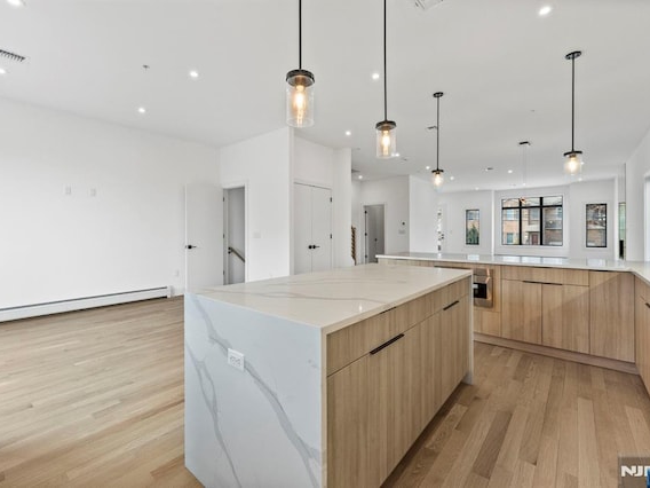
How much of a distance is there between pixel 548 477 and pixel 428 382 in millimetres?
655

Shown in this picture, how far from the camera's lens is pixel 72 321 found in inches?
165

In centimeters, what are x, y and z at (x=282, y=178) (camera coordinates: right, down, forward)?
(-71, -108, 521)

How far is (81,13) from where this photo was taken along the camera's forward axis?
251cm

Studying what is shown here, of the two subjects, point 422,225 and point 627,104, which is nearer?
point 627,104

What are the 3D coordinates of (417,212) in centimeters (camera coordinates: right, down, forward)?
(272, -93, 939)

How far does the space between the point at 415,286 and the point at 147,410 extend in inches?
76.4

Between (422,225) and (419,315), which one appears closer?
(419,315)

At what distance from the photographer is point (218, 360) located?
1369 mm

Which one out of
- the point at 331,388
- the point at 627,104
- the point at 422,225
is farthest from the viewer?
the point at 422,225

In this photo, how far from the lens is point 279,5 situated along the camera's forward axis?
2.39m

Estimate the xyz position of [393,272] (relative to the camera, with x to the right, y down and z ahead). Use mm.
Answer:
(517, 214, 2418)

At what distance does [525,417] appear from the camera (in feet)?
6.64

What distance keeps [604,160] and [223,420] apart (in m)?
9.29

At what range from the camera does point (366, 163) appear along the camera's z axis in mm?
7630

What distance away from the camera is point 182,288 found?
5923mm

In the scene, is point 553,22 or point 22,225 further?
point 22,225

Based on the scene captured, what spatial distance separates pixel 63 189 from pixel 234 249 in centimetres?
309

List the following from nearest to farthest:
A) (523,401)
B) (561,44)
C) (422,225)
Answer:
(523,401) < (561,44) < (422,225)

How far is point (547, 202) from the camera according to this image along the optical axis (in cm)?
1117

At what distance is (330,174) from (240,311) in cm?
534

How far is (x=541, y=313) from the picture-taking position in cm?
296

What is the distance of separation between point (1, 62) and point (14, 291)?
2.77 metres
